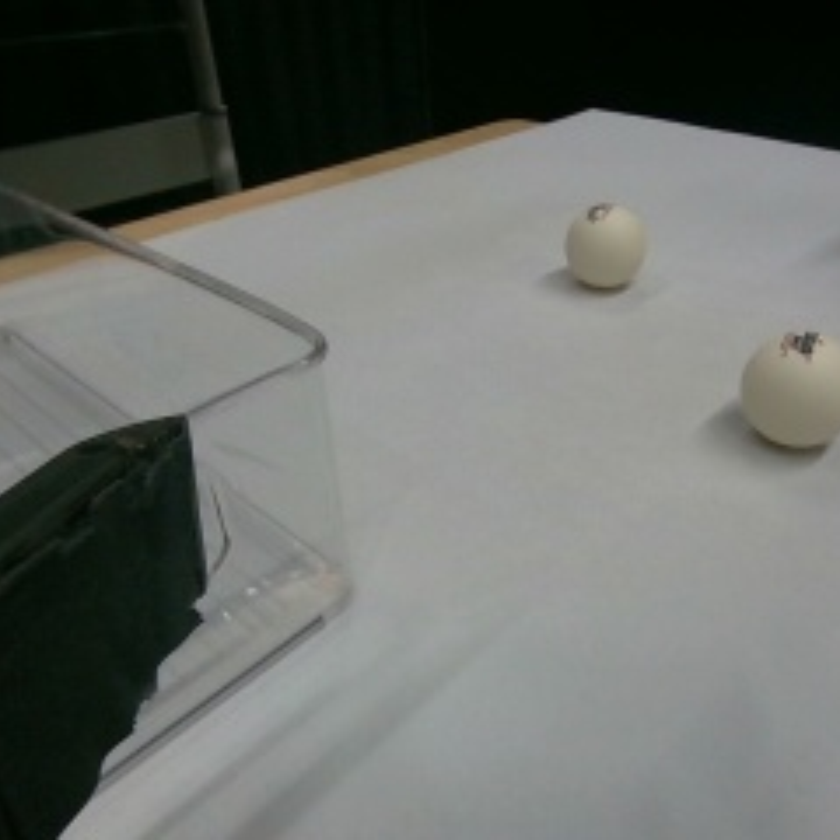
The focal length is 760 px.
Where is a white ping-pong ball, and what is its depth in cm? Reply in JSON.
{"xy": [799, 376], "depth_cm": 24.6}
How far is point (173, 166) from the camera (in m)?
1.75
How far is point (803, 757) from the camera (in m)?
0.17
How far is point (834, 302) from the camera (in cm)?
36.9
